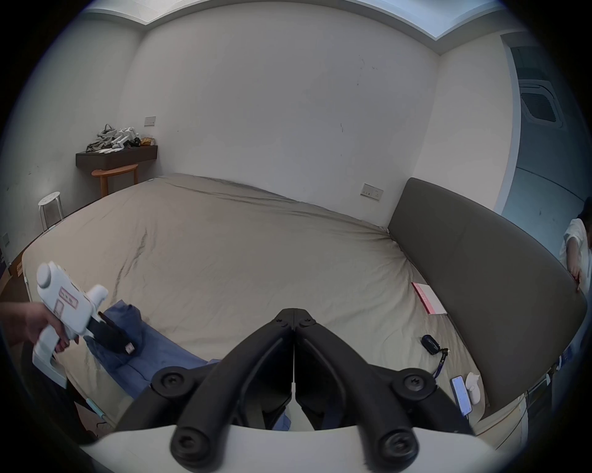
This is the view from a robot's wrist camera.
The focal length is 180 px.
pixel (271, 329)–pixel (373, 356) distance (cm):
45.6
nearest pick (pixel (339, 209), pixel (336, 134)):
pixel (336, 134)
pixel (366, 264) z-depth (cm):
78.9
